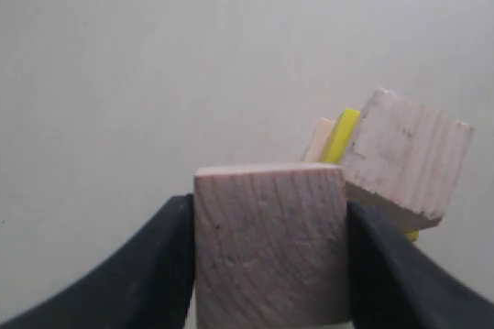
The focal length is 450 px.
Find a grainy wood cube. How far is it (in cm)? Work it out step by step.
Position in the image: (270, 219)
Edges: (268, 165), (273, 328)
Apparent size = √((273 − 268)² + (328 − 165)²) = 163 px
Real size ≈ 3.8 cm
Depth = focal length × real size ÷ apparent size = 450 × 3.8 ÷ 163 = 10.5 cm
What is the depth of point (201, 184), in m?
0.111
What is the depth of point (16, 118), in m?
0.406
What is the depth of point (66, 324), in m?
0.065
